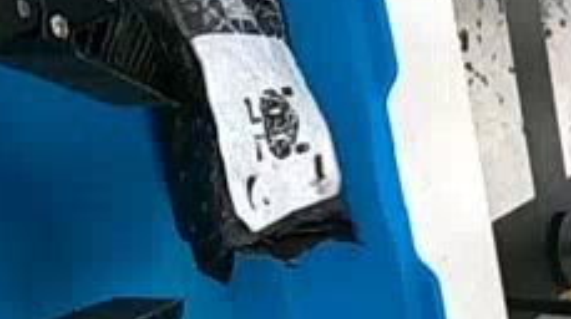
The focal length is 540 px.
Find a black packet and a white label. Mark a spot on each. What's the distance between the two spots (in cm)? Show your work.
Black packet: pixel (243, 133), depth ≈ 20.0 cm
White label: pixel (275, 138), depth ≈ 21.0 cm
Difference in the image plane ≈ 1.0 cm
Depth difference = 21.0 - 20.0 = 1.0 cm
Straight-line distance = √(difference in the image plane² + depth difference²) = √(1.0² + 1.0²) = 1.4 cm
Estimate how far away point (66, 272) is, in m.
0.20
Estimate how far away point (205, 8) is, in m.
0.20
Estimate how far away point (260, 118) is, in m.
0.21
